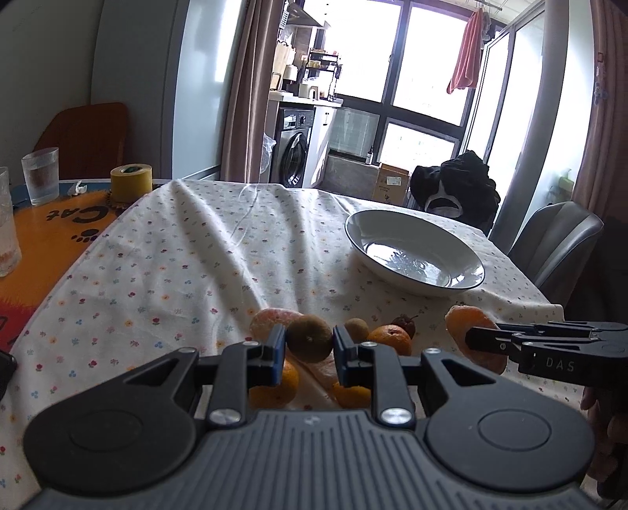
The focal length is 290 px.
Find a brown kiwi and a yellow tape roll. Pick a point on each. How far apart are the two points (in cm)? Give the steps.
Brown kiwi: pixel (308, 333), depth: about 13.5 cm
Yellow tape roll: pixel (132, 181), depth: about 41.3 cm
Difference across the image: about 34.4 cm
Depth difference = 41.3 - 13.5 = 27.8 cm
Straight-line distance = sqrt(difference across the image^2 + depth difference^2) = sqrt(34.4^2 + 27.8^2) = 44.2 cm
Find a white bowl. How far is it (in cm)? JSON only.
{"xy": [406, 250], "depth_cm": 42.6}
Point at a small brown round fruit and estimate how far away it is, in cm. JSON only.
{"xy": [358, 330], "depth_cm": 24.8}
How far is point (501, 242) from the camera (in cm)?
122.3
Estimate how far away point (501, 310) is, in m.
0.338
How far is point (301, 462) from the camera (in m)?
0.046
